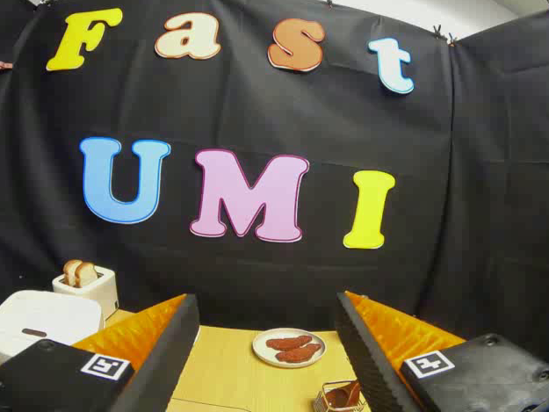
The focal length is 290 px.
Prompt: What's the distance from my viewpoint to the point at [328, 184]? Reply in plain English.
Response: The camera is separated from the point at [328, 184] by 36.2 inches.

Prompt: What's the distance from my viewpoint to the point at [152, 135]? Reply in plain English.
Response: The camera is separated from the point at [152, 135] by 32.6 inches.

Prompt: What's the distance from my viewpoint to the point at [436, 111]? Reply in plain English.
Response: The camera is separated from the point at [436, 111] by 38.6 inches.

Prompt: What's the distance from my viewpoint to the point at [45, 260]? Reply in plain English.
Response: The camera is separated from the point at [45, 260] by 29.2 inches.

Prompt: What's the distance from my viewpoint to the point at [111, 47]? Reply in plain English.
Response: The camera is separated from the point at [111, 47] by 28.7 inches.

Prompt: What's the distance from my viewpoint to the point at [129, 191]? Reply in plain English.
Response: The camera is separated from the point at [129, 191] by 33.1 inches.

